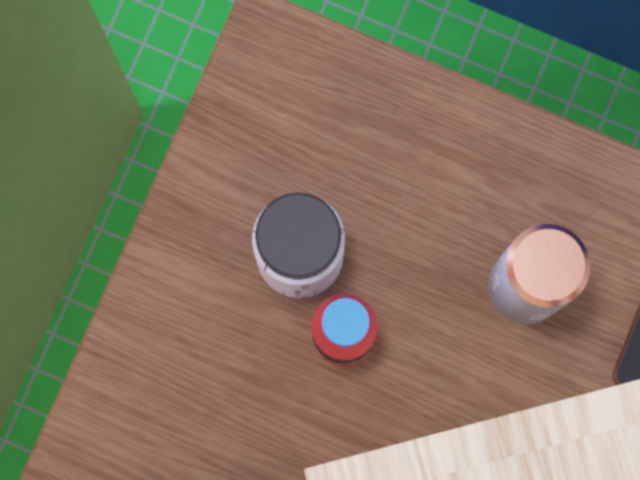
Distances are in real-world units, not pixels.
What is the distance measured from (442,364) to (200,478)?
0.186m

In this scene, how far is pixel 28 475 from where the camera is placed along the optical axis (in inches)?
49.17

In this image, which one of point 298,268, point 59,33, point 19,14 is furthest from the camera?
point 59,33

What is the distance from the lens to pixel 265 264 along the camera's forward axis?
117.3cm

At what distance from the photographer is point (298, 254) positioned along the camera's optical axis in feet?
3.793

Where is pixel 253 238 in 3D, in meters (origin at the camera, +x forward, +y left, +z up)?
(1.177, 0.043, 0.001)

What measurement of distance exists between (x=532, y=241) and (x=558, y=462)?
43.6 centimetres

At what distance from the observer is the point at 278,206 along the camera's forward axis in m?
1.160

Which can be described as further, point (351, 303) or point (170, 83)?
point (170, 83)

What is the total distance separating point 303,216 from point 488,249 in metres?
0.171

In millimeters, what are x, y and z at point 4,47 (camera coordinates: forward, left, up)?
(1432, 250, 153)

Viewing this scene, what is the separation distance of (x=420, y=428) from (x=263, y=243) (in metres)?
0.192

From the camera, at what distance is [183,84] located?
2.162 meters

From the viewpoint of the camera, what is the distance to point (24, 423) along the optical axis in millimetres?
2109

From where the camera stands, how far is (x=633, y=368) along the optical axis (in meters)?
1.251

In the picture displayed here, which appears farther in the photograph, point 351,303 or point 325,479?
point 351,303

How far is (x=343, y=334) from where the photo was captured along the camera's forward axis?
3.800 ft

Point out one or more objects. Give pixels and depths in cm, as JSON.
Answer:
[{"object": "bottle", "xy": [344, 329], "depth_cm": 115.9}, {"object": "can", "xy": [539, 274], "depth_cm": 113.3}]
